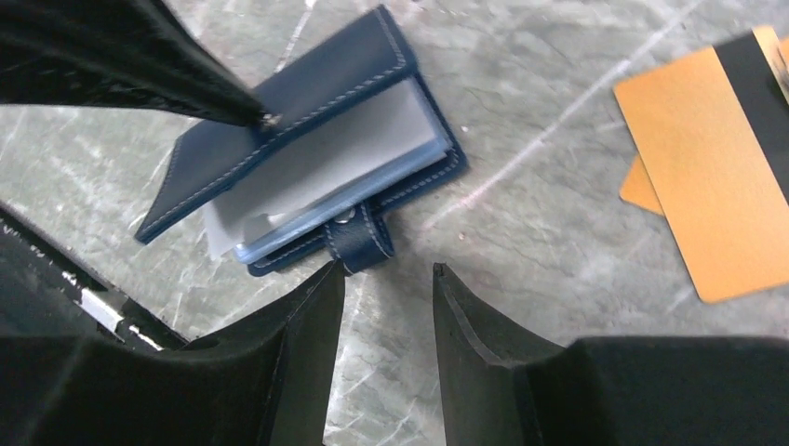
side shift to align with the orange card at pixel (705, 107): 4.5 in to the right
lateral move to align with the card holder at pixel (297, 185): 1.4 in to the left
jaw tips to the orange card at pixel (705, 107) forward along the gripper's axis: 1.6 in
end effector to the card holder at pixel (297, 185) axial: 1.1 in
